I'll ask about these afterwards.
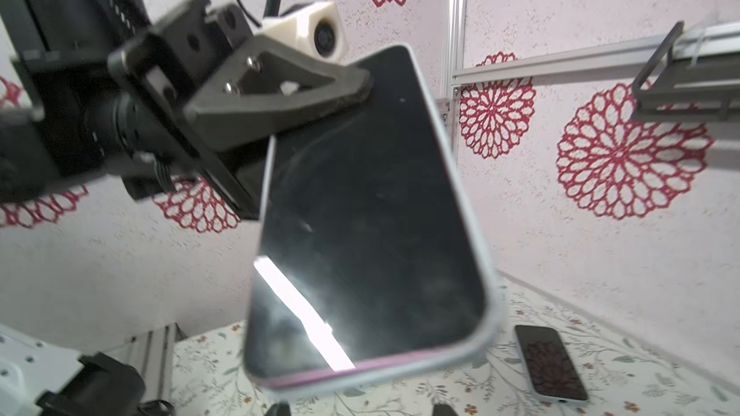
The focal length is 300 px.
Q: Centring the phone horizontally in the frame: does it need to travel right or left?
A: left
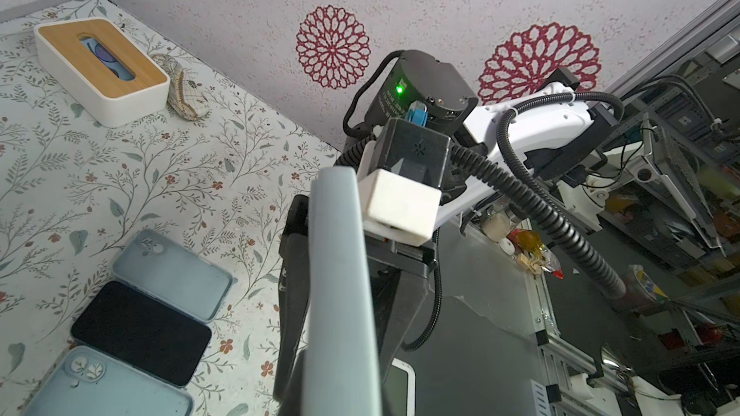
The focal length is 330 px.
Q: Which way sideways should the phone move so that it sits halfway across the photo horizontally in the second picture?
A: right
